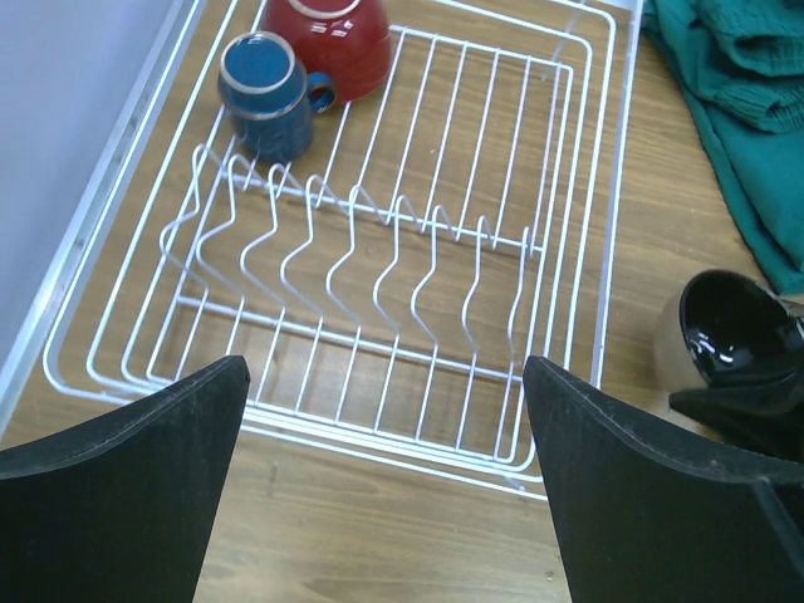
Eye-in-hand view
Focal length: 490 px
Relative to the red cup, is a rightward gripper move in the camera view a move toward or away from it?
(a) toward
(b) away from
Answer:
b
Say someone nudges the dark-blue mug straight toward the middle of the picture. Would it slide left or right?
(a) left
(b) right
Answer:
b
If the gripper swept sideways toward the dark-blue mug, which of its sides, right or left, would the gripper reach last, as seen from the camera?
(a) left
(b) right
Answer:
a
